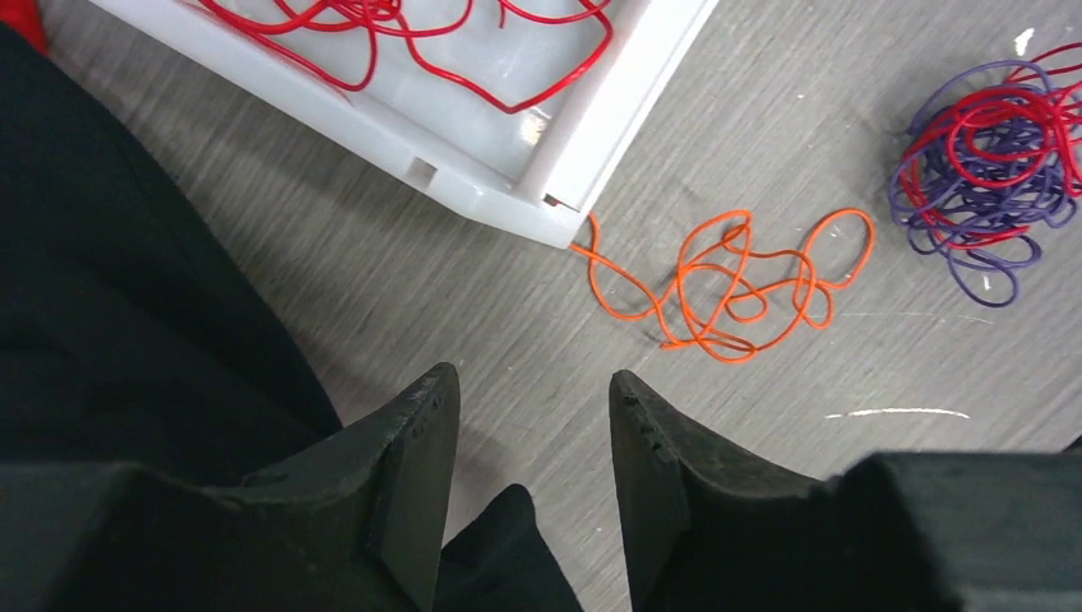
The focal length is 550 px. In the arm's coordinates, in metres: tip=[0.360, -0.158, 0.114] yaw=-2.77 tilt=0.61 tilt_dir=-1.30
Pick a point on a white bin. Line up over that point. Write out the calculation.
White bin: pixel (562, 191)
Spot straight below the gripper: (517, 291)
Gap right in the picture ≈ 0.014 m
Gap up in the picture ≈ 0.046 m
Picture right, in the arm's axes = (cos(yaw), sin(yaw)) = (cos(-2.77), sin(-2.77)) = (-0.932, -0.363)
Picture up, in the arm's axes = (-sin(yaw), cos(yaw)) = (0.363, -0.932)
Move = gap right × picture right + gap up × picture up = 0.014 × (-0.932, -0.363) + 0.046 × (0.363, -0.932) = (0.004, -0.048) m
New position = tip + move = (0.360, -0.158) + (0.004, -0.048) = (0.364, -0.206) m
Length of the move = √(0.004² + (-0.048)²) = 0.048 m
Lined up already (within 0.02 m)? 0.048 ≥ 0.02, so no
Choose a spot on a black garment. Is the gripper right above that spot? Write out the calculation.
Black garment: pixel (115, 319)
Spot straight below the gripper: (517, 291)
Gap right in the picture ≈ -0.122 m
Gap up in the picture ≈ 0.011 m (measured in the arm's xy plane; from this camera angle, the point appears below the landing spot)
Picture right, in the arm's axes = (cos(yaw), sin(yaw)) = (cos(-2.77), sin(-2.77)) = (-0.932, -0.363)
Picture up, in the arm's axes = (-sin(yaw), cos(yaw)) = (0.363, -0.932)
Move = gap right × picture right + gap up × picture up = -0.122 × (-0.932, -0.363) + 0.011 × (0.363, -0.932) = (0.118, 0.034) m
New position = tip + move = (0.360, -0.158) + (0.118, 0.034) = (0.478, -0.124) m
Length of the move = √(0.118² + 0.034²) = 0.123 m
Lined up (within 0.02 m)? 0.123 ≥ 0.02, so no
